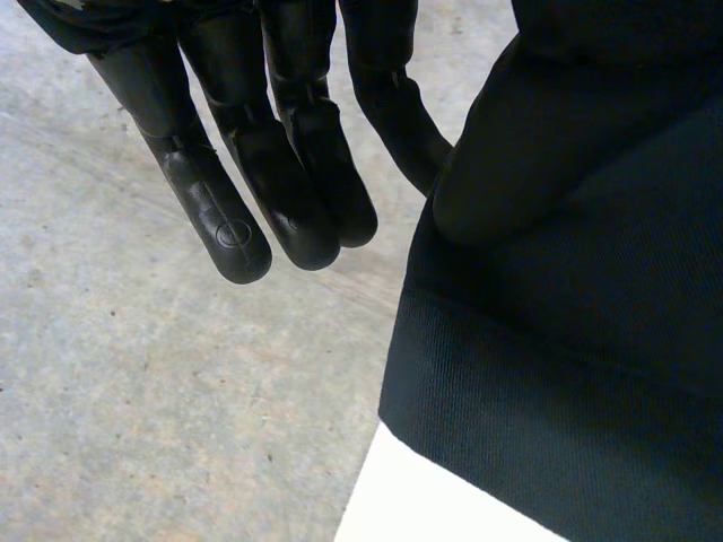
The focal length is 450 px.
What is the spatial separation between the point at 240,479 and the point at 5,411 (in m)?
0.240

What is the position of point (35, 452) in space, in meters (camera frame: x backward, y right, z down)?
(-0.433, -0.322, 0.175)

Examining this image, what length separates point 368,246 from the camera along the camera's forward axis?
0.549 meters

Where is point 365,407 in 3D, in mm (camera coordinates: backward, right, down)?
(-512, 3, 153)

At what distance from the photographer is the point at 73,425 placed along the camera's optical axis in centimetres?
44.4

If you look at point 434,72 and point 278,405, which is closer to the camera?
point 278,405

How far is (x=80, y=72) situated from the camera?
50.9 centimetres

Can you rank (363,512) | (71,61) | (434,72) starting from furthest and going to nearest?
(434,72) > (71,61) > (363,512)

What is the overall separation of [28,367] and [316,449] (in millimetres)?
308

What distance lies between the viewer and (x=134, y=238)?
48.9cm

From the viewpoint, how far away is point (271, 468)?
1.570ft

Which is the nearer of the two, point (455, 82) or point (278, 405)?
point (278, 405)

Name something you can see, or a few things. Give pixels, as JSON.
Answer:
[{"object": "dark cloth", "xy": [565, 340]}]

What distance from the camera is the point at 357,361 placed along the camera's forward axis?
1.706 ft

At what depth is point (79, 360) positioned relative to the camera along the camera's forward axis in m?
0.456

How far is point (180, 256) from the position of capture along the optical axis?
0.497 meters

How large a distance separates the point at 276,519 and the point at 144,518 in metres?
0.132

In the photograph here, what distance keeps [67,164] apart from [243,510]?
1.393 ft
